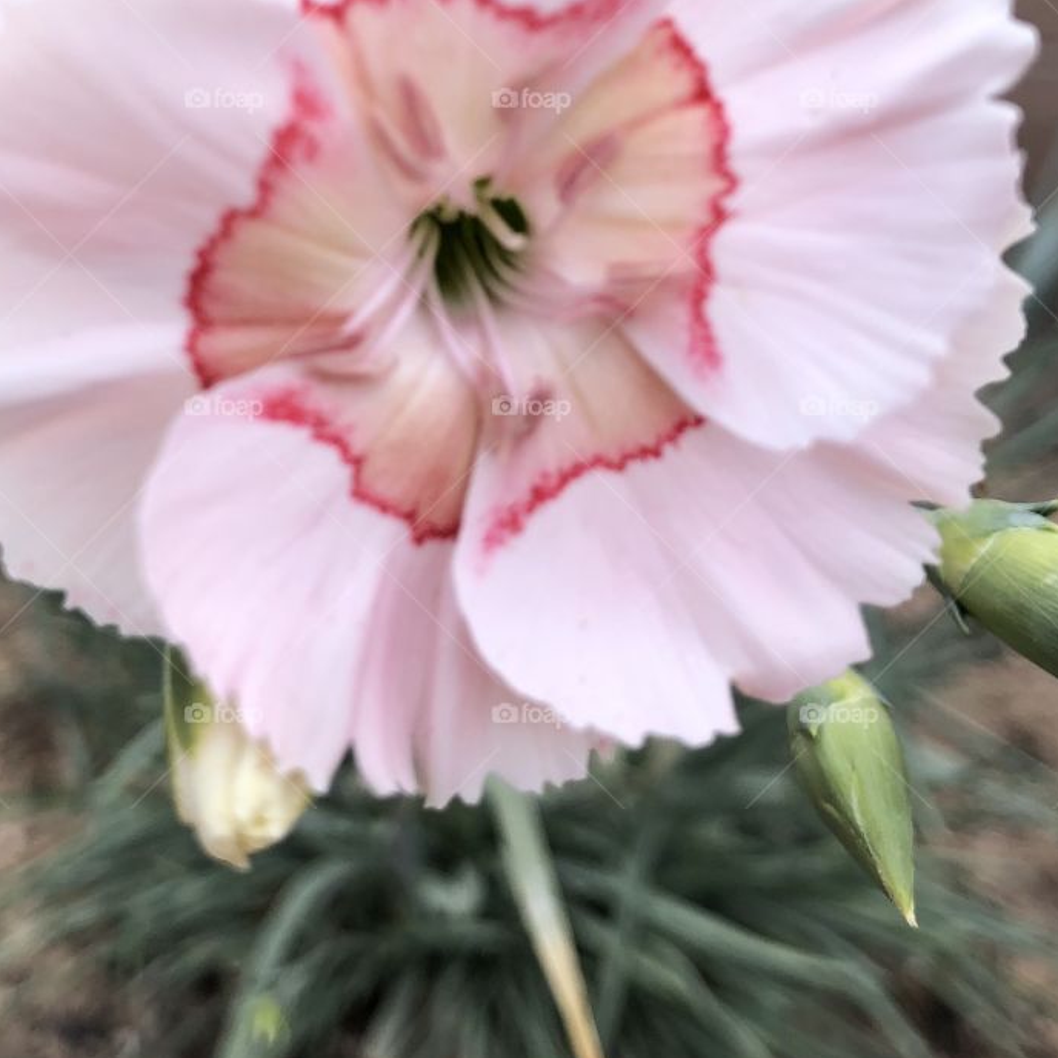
I'd like the distance from the camera to the flower center.
a: 279 millimetres b: 43 millimetres c: 80 millimetres d: 149 millimetres
Answer: c
Please estimate how far the flower center located at (472,245) lies from the pale pink petal located at (66,262).
Answer: 19 millimetres.
